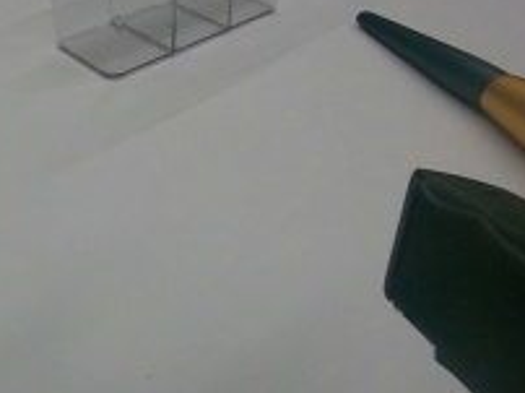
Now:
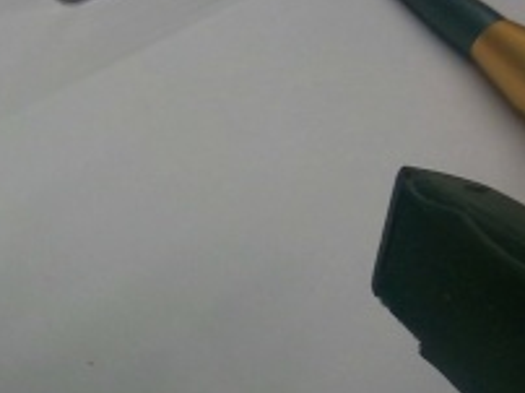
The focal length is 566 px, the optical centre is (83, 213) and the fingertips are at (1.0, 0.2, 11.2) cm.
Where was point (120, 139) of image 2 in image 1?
[162, 188]
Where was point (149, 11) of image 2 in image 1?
[183, 83]
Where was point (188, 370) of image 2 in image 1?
[224, 383]
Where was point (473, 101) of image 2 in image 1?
[488, 146]
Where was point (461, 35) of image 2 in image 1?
[469, 90]
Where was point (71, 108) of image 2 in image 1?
[117, 163]
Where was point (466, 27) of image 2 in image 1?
[472, 83]
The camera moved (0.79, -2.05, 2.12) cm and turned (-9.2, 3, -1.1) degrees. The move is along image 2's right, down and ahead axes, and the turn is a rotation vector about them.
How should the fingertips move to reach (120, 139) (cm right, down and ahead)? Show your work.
In image 1: (162, 188)
Lens distortion: small
Without the rotation = (162, 188) rotated by (9.2, -3, 1.1) degrees = (135, 97)
Parallax in y = 97 − 139 = -42 px
Pixels from centre = 97 − 213 = -116 px
Depth = (focal length × move down − pixels from centre × move ahead) / parallax = (566 × (-2.05) − (-116) × 2.12) / (-42) = (-1160.3 − (-245.92)) / (-42) = -914.38 / (-42) = 21.8 cm
Right of the camera = (x − centre x) × depth / focal length = (120 − 83) × 21.8 / 566 = 1.4 cm
Down from the camera = (y − centre y) × depth / focal length = (139 − 213) × 21.8 / 566 = -2.9 cm
From the fingertips = (right, down, depth) − fingertips = (1.4, -2.9, 21.8) − (1.0, 0.2, 11.2) = (0.4, -3.1, 10.6) cm
Between the fingers? no
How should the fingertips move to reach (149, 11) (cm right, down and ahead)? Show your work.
In image 1: (183, 83)
Lens distortion: small
Without the rotation = (183, 83) rotated by (9.2, -3, 1.1) degrees = (160, -14)
Parallax in y = -14 − 11 = -25 px
Pixels from centre = -14 − 213 = -227 px
Depth = (focal length × move down − pixels from centre × move ahead) / parallax = (566 × (-2.05) − (-227) × 2.12) / (-25) = (-1160.3 − (-481.24)) / (-25) = -679.06 / (-25) = 27.2 cm
Right of the camera = (x − centre x) × depth / focal length = (149 − 83) × 27.2 / 566 = 3.2 cm
Down from the camera = (y − centre y) × depth / focal length = (11 − 213) × 27.2 / 566 = -9.7 cm
From the fingertips = (right, down, depth) − fingertips = (3.2, -9.7, 27.2) − (1.0, 0.2, 11.2) = (2.2, -9.9, 16.0) cm
Between the fingers? no
